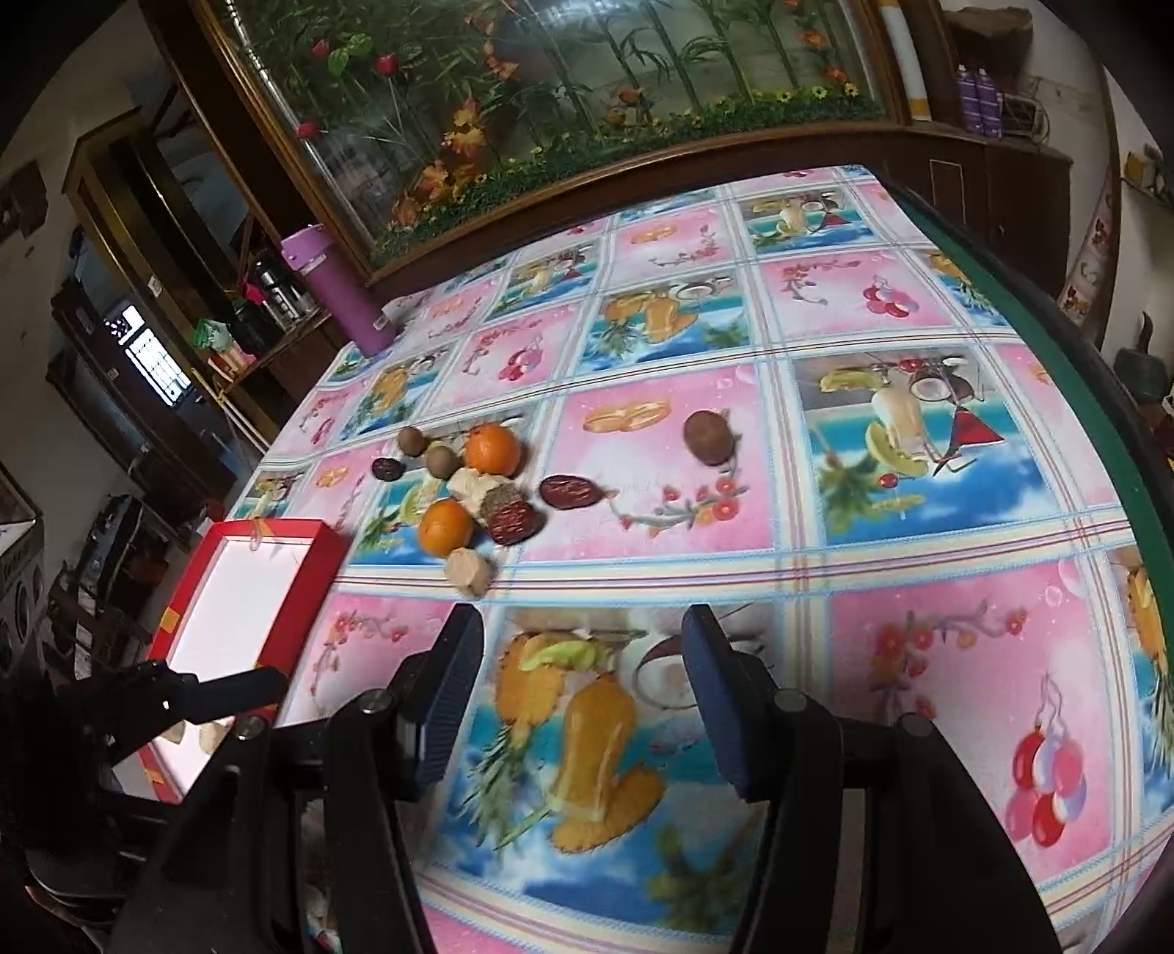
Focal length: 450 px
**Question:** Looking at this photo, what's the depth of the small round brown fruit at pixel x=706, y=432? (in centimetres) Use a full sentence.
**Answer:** The small round brown fruit at pixel x=706, y=432 appears at a camera distance of 20.4 centimetres.

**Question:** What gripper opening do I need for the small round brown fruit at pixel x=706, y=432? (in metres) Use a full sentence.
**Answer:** For the small round brown fruit at pixel x=706, y=432, the width is 0.022 metres.

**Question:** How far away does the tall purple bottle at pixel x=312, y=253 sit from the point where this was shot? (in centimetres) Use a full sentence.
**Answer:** The estimated depth of the tall purple bottle at pixel x=312, y=253 from the camera is 44.9 centimetres.

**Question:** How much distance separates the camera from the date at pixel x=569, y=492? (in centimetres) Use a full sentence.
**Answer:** Seen from the camera, the date at pixel x=569, y=492 lies at a depth of 22.5 centimetres.

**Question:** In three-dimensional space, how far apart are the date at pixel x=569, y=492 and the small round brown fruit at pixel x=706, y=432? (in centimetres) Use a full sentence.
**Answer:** As the crow flies, the date at pixel x=569, y=492 to the small round brown fruit at pixel x=706, y=432 is 7.3 centimetres.

